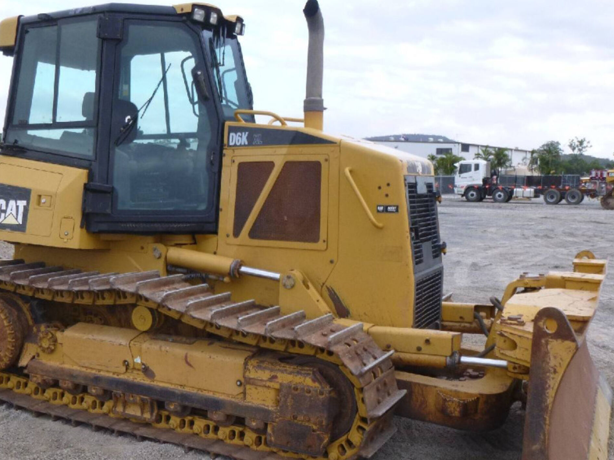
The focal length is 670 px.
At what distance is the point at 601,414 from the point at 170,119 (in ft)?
13.0

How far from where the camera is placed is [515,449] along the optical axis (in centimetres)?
499

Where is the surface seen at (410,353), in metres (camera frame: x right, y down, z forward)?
(0.72, 0.87, 4.69)

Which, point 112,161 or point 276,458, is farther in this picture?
point 112,161

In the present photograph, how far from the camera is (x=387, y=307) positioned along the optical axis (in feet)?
16.0

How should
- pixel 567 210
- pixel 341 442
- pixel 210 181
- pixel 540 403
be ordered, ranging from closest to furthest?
pixel 540 403
pixel 341 442
pixel 210 181
pixel 567 210

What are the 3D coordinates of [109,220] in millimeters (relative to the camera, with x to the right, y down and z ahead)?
(-1593, -78, 5330)

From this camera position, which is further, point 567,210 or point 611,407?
point 567,210

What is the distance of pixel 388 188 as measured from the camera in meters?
4.84

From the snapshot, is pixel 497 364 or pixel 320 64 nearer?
pixel 497 364

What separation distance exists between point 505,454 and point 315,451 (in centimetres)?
147

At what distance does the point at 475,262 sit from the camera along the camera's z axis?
591 inches

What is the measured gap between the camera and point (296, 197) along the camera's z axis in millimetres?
5073

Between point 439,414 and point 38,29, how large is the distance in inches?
178

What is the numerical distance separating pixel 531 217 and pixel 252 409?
2284 cm

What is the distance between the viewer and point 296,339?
439 centimetres

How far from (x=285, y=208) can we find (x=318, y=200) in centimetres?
27

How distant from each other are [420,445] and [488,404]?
86 cm

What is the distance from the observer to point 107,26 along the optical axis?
5283mm

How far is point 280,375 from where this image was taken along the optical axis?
4583 mm

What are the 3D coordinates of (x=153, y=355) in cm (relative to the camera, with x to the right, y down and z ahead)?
(-119, 97, 509)

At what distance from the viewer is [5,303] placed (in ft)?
18.8

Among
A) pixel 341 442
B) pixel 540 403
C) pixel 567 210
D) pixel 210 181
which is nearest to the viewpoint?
pixel 540 403
